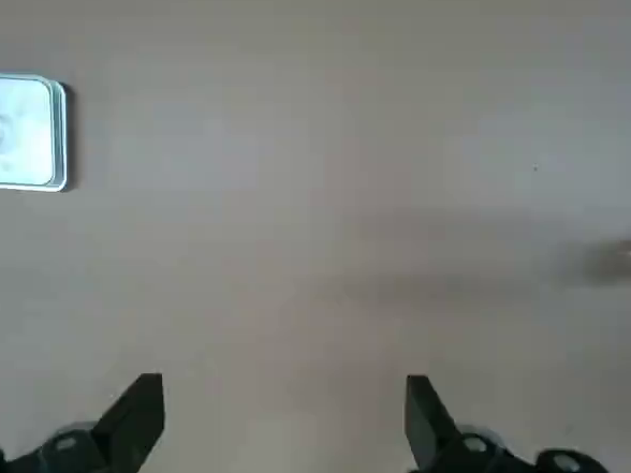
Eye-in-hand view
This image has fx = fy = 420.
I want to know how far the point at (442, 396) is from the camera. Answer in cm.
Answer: 62.3 cm
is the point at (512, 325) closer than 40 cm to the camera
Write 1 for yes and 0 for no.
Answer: 0
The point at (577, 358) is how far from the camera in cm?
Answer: 61.5 cm
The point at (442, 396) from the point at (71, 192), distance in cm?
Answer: 62.2 cm
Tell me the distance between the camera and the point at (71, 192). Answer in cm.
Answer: 58.9 cm
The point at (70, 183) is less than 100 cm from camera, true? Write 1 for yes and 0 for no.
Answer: 1
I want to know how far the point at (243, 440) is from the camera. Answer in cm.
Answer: 63.3 cm
